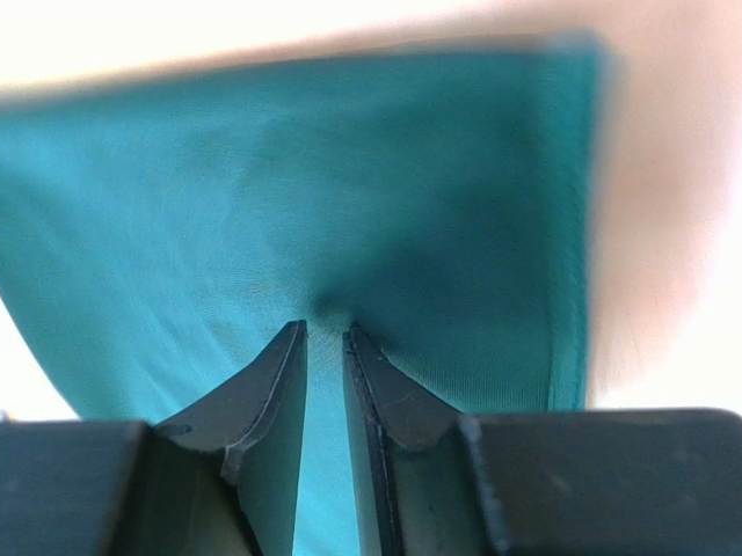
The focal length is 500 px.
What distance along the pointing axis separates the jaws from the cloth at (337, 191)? Around 2 centimeters to go.
